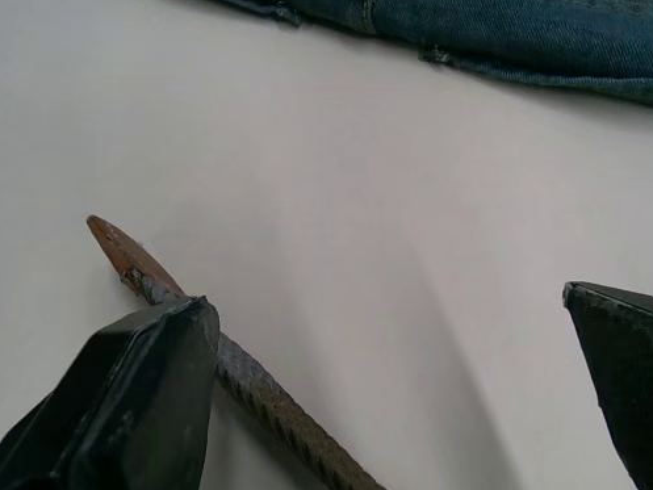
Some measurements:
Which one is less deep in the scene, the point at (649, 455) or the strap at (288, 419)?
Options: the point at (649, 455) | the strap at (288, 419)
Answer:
the point at (649, 455)
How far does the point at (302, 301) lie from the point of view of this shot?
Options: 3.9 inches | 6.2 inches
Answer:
6.2 inches
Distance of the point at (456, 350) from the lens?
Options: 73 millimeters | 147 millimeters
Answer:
147 millimeters
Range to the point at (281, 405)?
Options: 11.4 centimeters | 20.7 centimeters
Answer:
11.4 centimeters
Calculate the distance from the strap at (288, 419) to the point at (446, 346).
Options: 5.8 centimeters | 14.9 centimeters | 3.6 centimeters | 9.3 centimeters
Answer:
5.8 centimeters
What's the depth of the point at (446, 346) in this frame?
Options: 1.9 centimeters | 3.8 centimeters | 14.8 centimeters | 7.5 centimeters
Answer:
14.8 centimeters
